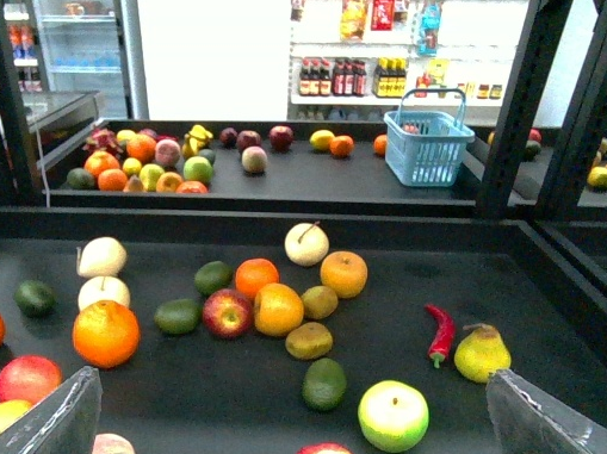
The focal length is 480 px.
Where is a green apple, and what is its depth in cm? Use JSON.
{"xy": [392, 411], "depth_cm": 57.4}
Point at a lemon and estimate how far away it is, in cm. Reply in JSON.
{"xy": [321, 137], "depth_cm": 175.4}
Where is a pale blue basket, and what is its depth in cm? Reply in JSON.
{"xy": [425, 157], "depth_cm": 140.2}
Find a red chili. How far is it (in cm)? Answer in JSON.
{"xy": [446, 328], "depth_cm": 76.9}
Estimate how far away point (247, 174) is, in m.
1.544
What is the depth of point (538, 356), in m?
0.739
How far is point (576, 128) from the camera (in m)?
0.951
